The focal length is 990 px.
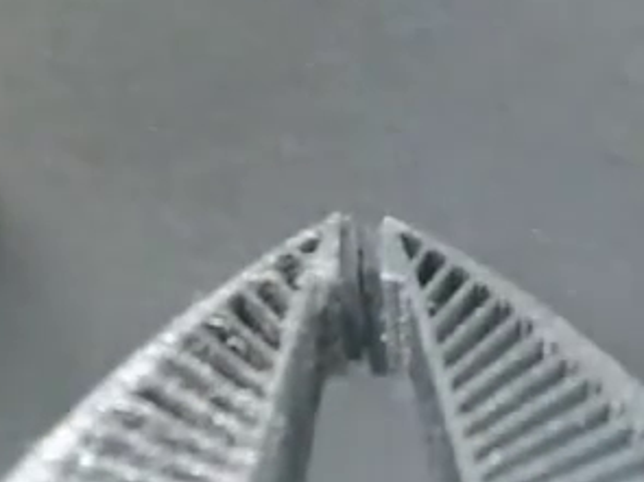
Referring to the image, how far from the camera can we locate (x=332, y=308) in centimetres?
12.5

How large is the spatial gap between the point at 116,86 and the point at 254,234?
5.2 centimetres

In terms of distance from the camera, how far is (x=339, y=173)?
219 millimetres

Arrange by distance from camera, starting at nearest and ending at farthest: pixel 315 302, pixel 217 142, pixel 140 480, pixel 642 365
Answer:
pixel 140 480 < pixel 315 302 < pixel 642 365 < pixel 217 142

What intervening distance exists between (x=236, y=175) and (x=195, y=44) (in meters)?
0.040

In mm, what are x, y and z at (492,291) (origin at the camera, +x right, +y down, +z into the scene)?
(20, 6, 114)

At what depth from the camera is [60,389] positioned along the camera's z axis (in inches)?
7.64

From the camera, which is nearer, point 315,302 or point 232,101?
point 315,302

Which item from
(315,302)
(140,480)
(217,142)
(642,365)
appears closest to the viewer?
(140,480)

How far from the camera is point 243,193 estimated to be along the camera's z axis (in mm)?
217

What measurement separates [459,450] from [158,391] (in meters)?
0.030

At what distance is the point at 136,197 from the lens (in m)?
0.216

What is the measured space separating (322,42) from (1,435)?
111 mm

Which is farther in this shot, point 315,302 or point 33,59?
point 33,59

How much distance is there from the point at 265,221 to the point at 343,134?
0.029m

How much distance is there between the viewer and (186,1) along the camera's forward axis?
9.72 inches

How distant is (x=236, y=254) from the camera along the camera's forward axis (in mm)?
209

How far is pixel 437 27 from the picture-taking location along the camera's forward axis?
243 millimetres

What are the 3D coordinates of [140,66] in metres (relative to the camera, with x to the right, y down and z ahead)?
(-0.042, -0.041, 0.236)

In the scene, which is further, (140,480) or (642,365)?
(642,365)

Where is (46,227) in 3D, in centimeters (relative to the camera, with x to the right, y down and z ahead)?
(-5.6, -0.3, 21.3)

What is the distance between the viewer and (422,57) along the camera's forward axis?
9.35 inches

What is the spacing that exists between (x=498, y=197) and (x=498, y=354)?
4.42 inches
